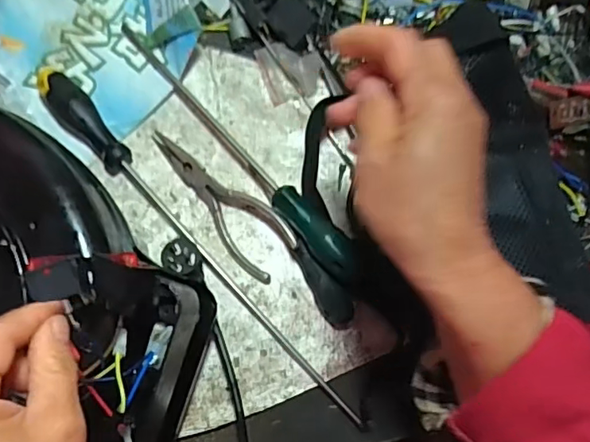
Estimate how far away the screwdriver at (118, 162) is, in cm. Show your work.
Edge pixels: (37, 91), (366, 424)
Real size across the line of sight ≈ 38.7 cm
Size in the image = √((366 − 37)² + (424 − 91)²) = 468 px
Focal length ≈ 540 px
Depth = focal length × real size / size in the image = 540 × 38.7 / 468 = 44.7 cm
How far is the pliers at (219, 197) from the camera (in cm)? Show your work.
Edge pixels: (158, 131), (341, 330)
Real size across the line of sight ≈ 22.5 cm
Size in the image = √((341 − 158)² + (330 − 131)²) = 270 px
Depth = focal length × real size / size in the image = 540 × 22.5 / 270 = 45.0 cm
